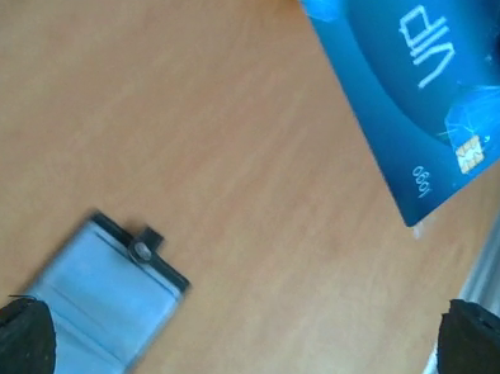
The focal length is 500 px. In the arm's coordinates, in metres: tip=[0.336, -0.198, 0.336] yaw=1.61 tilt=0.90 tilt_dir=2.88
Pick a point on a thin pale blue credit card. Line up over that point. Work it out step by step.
Thin pale blue credit card: pixel (411, 9)
Where the gripper would land: (98, 349)
Gap right in the image ≈ 0.032 m
Gap up in the image ≈ 0.068 m
Image right, in the arm's axes = (cos(yaw), sin(yaw)) = (cos(1.61), sin(1.61)) = (-0.039, 0.999)
Image up, in the arm's axes = (-sin(yaw), cos(yaw)) = (-0.999, -0.039)
Move = gap right × image right + gap up × image up = 0.032 × (-0.039, 0.999) + 0.068 × (-0.999, -0.039) = (-0.069, 0.029) m
Goal = tip + move = (0.336, -0.198) + (-0.069, 0.029) = (0.267, -0.169) m
Distance to move = √((-0.069)² + 0.029²) = 0.075 m
Lined up before moving (within 0.02 m)? 0.075 ≥ 0.02, so no
